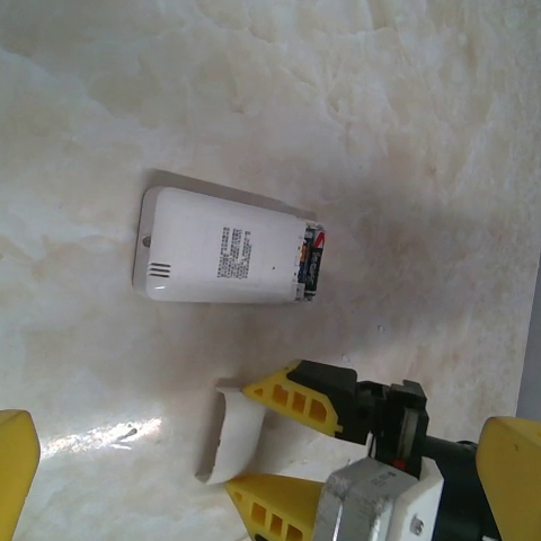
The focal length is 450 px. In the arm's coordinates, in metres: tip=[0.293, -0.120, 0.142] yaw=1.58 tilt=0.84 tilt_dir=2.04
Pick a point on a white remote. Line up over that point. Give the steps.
White remote: pixel (221, 248)
Where the gripper would land: (40, 328)
Gap right in the picture ≈ 0.081 m
Gap up in the picture ≈ 0.031 m
Picture right, in the arm's axes = (cos(yaw), sin(yaw)) = (cos(1.58), sin(1.58)) = (-0.009, 1.000)
Picture up, in the arm's axes = (-sin(yaw), cos(yaw)) = (-1.000, -0.009)
Move = gap right × picture right + gap up × picture up = 0.081 × (-0.009, 1.000) + 0.031 × (-1.000, -0.009) = (-0.032, 0.081) m
New position = tip + move = (0.293, -0.120) + (-0.032, 0.081) = (0.261, -0.039) m
Distance to move = √((-0.032)² + 0.081²) = 0.087 m
Lined up before the move (within 0.02 m)? 0.087 ≥ 0.02, so no
